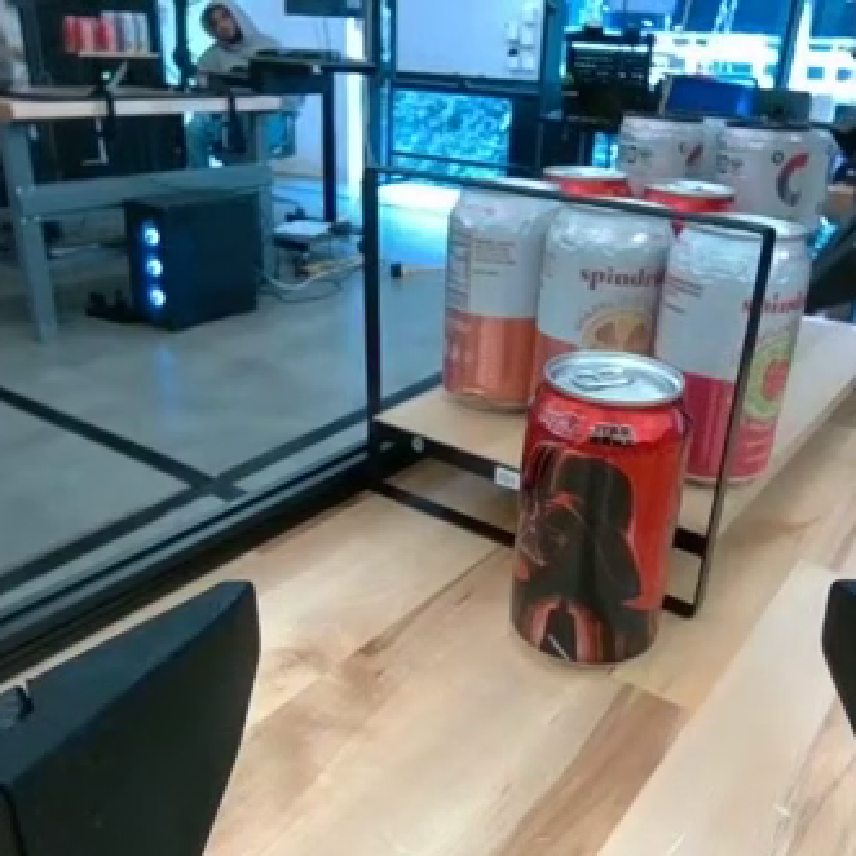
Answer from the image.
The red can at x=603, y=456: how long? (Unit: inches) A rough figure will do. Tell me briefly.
The longest visible dimension of the red can at x=603, y=456 is 5 inches.

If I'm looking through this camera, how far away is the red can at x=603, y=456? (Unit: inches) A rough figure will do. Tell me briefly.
The distance from the camera to the red can at x=603, y=456 is 12 inches.

